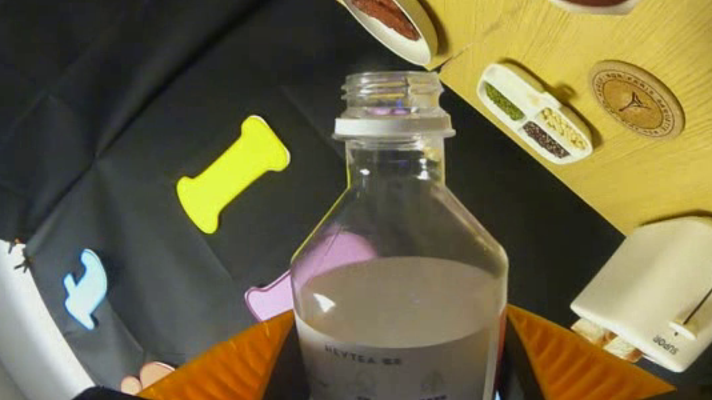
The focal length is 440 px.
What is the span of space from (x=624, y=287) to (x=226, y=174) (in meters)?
0.785

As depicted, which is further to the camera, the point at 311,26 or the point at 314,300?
the point at 311,26

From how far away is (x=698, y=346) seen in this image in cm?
29.2

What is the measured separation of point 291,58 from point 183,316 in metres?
0.704

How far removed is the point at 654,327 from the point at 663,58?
0.867ft

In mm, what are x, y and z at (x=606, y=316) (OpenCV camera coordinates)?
(222, 133, 343)

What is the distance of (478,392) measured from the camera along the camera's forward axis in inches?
4.45

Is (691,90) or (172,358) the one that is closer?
(691,90)

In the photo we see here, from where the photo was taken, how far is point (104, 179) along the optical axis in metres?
1.060

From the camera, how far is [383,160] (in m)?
0.115

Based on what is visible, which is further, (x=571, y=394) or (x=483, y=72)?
(x=483, y=72)

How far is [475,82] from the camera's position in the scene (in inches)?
23.06

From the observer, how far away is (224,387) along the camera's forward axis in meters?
0.103

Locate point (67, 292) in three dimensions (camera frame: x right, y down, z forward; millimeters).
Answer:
(-865, 353, 1074)

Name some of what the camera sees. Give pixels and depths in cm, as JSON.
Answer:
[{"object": "bottle", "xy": [399, 306], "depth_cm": 10.5}]

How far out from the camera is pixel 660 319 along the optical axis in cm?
30.7

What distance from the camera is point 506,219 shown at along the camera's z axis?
699 millimetres

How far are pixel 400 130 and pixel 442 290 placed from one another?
4.8 cm
